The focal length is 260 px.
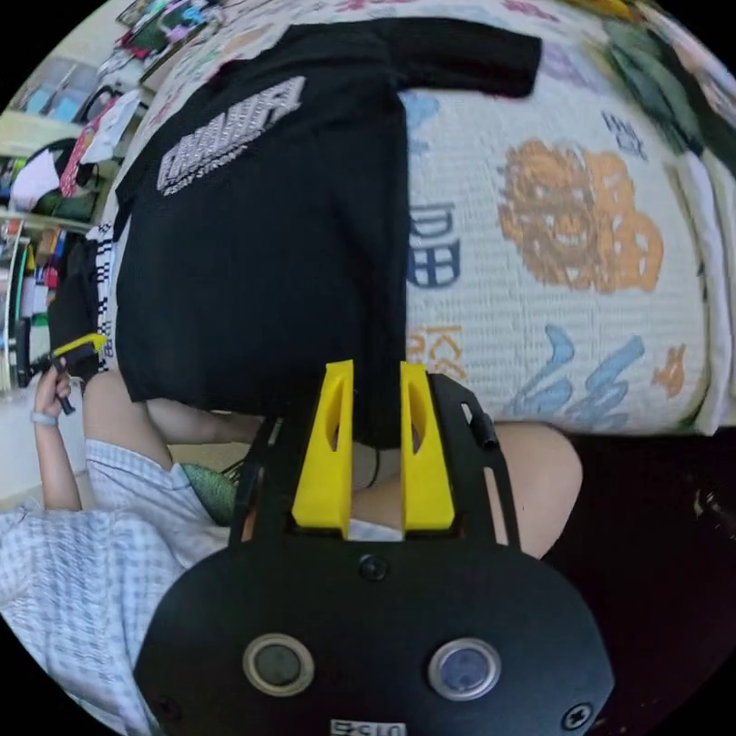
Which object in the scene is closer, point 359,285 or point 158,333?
point 359,285

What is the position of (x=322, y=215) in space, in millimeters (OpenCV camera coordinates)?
(-51, -164, 245)

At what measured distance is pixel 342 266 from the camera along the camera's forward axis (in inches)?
9.75

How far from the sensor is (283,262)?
266 millimetres

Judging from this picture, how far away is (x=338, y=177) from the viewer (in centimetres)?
23.3

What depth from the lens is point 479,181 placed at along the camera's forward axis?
19.4 cm

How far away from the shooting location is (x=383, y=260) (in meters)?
0.230

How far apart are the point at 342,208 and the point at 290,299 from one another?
11.3cm

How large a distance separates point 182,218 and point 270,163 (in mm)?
184

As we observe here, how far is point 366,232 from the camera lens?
232 millimetres

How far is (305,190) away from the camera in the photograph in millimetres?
247

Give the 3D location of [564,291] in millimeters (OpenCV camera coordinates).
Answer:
(175, -70, 181)

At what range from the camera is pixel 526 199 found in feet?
0.595

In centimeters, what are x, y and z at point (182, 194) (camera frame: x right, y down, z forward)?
(-31.9, -29.3, 30.9)

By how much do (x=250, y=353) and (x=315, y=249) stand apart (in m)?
0.147

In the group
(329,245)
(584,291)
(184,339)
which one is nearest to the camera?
(584,291)

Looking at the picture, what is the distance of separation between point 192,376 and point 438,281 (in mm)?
374

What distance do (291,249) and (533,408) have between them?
0.298m

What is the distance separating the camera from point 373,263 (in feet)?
0.767

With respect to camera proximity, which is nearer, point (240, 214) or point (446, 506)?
point (446, 506)

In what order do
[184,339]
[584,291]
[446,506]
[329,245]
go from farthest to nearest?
[184,339] > [329,245] > [584,291] > [446,506]

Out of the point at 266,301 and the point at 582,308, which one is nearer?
the point at 582,308

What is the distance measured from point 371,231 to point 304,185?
10.9 cm
